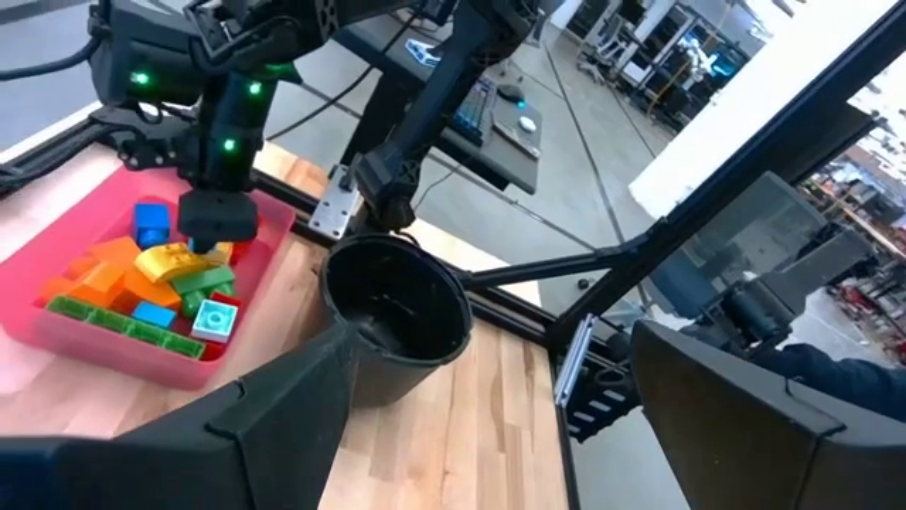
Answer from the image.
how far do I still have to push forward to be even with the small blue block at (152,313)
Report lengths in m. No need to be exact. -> 0.30 m forward.
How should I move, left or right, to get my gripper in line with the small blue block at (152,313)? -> My answer: left.
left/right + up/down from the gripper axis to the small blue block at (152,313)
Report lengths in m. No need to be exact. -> Shift 0.30 m left and 0.14 m down.
